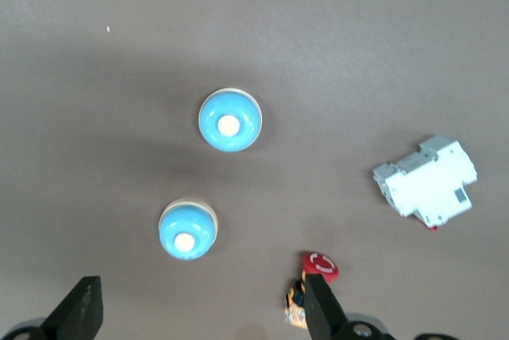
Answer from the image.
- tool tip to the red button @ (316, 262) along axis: 0.19 metres
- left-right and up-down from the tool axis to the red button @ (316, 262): Right 0.11 metres / down 0.08 metres
